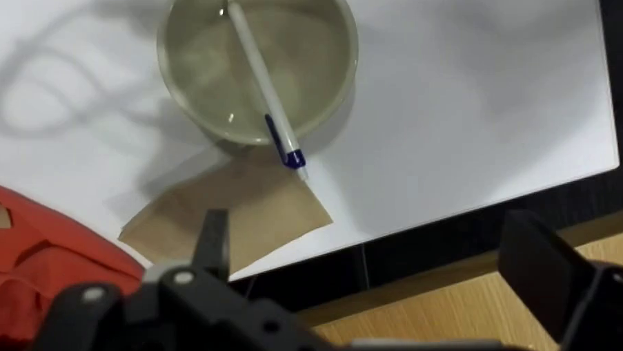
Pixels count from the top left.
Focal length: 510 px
the white pen at pixel (263, 78) to the round beige bowl at pixel (191, 63) straight line (cm) = 6
the white pen at pixel (263, 78) z-depth (cm) = 35
distance between the spot at pixel (248, 271) and the spot at pixel (219, 320) (cm) = 42
depth diff the round beige bowl at pixel (191, 63) - the spot at pixel (524, 231) (cm) = 21
Distance (the spot at pixel (578, 191), the spot at pixel (148, 106)) (cm) = 131
depth to the spot at pixel (219, 320) (cm) = 9
the spot at pixel (148, 106) depth (from camera) (cm) = 41
